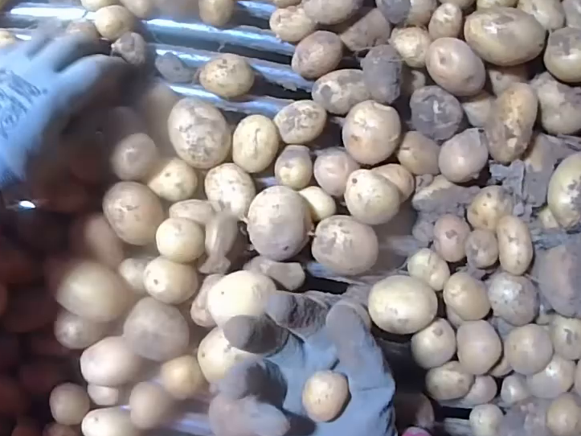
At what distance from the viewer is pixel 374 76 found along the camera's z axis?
37.3cm

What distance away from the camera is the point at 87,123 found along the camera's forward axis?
0.336 m

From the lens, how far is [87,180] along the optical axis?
0.355 m

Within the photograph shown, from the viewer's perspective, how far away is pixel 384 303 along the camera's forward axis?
0.379m

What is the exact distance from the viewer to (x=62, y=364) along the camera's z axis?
1.193 feet

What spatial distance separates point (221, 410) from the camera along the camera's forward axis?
0.357 meters

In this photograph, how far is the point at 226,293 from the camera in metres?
0.340

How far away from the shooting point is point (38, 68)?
28.1 cm

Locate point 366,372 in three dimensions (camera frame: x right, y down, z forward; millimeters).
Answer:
(49, 93, 290)

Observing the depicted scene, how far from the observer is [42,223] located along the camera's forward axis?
0.343 metres
